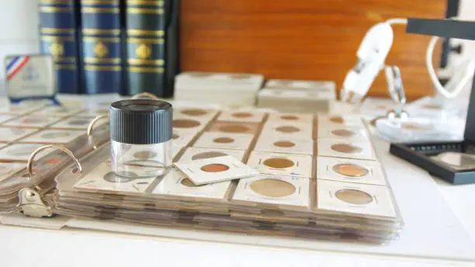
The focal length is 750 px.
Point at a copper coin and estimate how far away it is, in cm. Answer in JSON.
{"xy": [272, 188], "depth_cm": 50.6}
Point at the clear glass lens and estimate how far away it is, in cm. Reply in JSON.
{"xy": [141, 159], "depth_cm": 52.5}
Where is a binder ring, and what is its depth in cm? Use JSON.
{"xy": [50, 147], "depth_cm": 51.8}
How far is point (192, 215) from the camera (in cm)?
48.5
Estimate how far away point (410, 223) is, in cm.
49.4
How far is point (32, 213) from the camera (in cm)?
49.3
